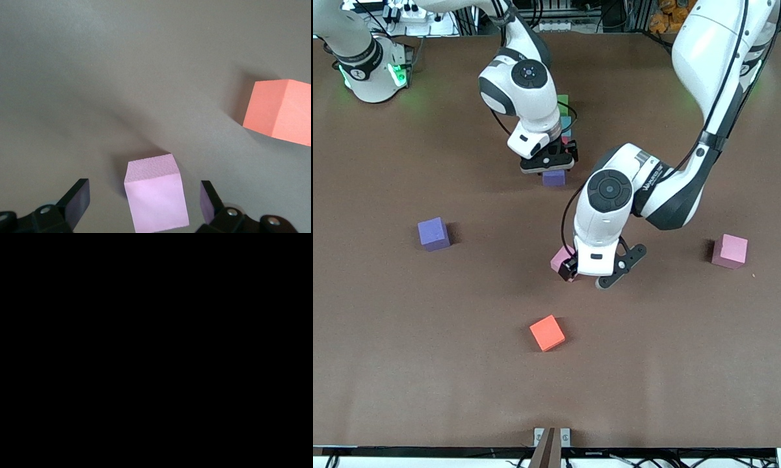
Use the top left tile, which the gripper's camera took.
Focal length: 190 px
Ignoring left-right and up-down, how far ahead of the fingers along the gripper's axis is the pink block at pixel <156, 192>?
1.2 inches
Find the gripper displacement, left-right and up-down in the camera view, that aligns it with the pink block at pixel <156, 192>.
right 0.4 inches and down 0.7 inches
